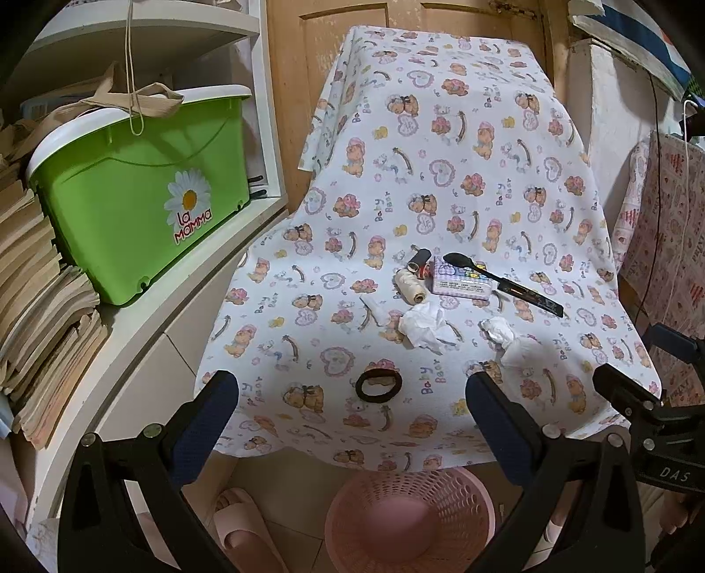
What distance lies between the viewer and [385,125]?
0.913 ft

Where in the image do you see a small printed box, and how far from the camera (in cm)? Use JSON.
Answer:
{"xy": [461, 282], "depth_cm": 29.7}

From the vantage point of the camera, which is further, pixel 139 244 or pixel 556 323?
pixel 139 244

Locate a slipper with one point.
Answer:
(238, 520)

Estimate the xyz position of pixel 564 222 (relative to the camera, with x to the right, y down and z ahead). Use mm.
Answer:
(316, -106, 298)

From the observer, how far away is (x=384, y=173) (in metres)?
0.308

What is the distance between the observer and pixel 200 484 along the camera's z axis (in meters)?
0.373

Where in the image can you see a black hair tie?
(378, 386)

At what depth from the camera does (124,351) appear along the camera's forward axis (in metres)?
0.244

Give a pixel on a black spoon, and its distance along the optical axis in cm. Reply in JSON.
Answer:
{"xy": [502, 283], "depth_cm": 31.8}

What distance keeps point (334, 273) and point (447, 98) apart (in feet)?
0.899

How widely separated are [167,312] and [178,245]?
0.408 feet

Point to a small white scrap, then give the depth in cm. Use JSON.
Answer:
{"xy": [375, 311], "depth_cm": 30.0}

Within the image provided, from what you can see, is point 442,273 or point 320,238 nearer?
point 442,273

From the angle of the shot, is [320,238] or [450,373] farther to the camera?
[320,238]

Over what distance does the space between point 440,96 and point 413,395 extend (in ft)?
1.078

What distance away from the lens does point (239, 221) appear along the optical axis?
496mm

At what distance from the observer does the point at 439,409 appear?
8.00 inches

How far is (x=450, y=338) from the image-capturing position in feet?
0.864

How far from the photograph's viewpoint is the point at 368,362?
0.248 metres

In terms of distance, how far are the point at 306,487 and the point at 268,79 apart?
0.875 meters

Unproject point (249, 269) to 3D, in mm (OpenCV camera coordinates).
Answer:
(-148, -36, 375)

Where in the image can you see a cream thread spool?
[410,287]
